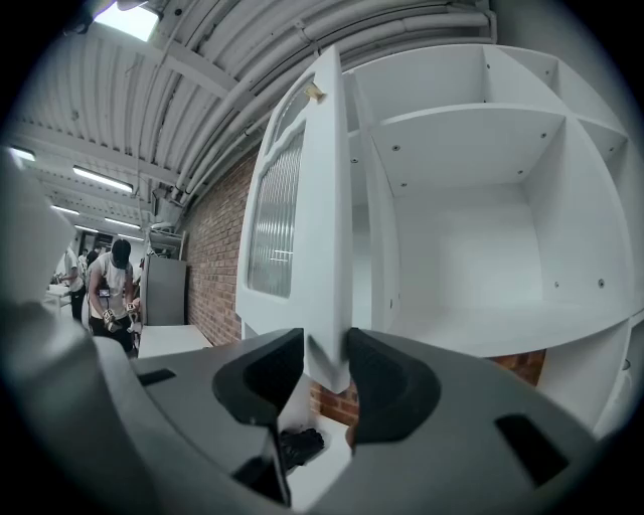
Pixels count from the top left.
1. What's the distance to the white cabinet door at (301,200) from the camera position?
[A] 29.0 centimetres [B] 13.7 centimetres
[B] 13.7 centimetres
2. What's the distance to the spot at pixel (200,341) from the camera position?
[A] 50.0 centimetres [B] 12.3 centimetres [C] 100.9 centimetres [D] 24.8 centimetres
[C] 100.9 centimetres
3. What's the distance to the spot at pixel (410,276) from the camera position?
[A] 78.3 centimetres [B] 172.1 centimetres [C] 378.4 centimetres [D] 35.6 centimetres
[D] 35.6 centimetres
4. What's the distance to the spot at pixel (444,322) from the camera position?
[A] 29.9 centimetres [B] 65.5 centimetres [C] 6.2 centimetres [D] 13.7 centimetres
[A] 29.9 centimetres
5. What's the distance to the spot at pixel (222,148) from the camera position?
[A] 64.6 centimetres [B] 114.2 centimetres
[B] 114.2 centimetres
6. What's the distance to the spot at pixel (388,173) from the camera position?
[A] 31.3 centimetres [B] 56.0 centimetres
[A] 31.3 centimetres
